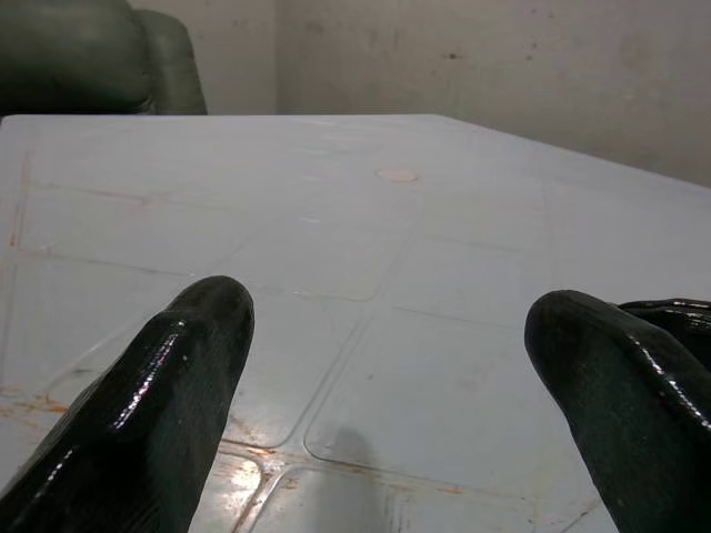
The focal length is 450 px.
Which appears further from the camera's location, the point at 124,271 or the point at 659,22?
the point at 659,22

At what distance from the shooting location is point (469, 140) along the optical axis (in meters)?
0.78

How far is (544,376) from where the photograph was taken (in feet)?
0.32

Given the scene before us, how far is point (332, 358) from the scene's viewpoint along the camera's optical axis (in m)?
0.22

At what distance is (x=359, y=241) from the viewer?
34.8cm

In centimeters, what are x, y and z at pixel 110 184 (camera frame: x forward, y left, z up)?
(41.6, 23.1, 7.3)

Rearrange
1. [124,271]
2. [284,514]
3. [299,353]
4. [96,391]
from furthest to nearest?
[124,271] → [299,353] → [284,514] → [96,391]

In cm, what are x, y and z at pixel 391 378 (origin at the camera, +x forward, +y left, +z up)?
(21.3, -1.4, -5.3)

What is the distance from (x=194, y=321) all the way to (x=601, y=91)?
96.7 cm

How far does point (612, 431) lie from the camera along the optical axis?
0.242 ft

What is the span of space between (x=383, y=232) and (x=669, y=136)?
732mm

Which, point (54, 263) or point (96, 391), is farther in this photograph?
point (54, 263)

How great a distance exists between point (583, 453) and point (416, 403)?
122 millimetres

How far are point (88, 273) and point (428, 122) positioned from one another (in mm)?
703

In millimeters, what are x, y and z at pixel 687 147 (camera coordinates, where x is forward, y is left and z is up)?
(810, -582, 209)

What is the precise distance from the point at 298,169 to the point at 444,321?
31.1 centimetres

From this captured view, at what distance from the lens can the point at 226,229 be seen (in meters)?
0.35

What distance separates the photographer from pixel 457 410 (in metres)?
0.20

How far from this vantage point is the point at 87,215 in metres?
0.35

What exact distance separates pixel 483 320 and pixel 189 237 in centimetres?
21.5

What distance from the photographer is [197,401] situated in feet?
0.24

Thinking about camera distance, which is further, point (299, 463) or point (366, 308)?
point (366, 308)

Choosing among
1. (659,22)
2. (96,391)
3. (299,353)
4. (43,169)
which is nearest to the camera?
(96,391)
